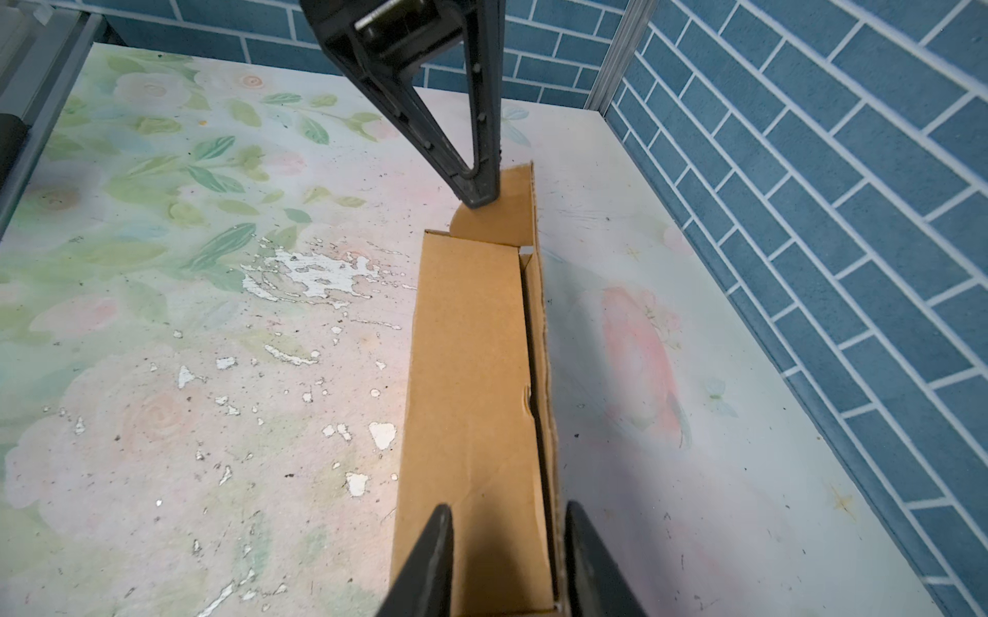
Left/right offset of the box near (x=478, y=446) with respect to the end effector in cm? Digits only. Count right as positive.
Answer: -0.7
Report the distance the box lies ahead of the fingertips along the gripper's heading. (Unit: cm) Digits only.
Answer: 2.9
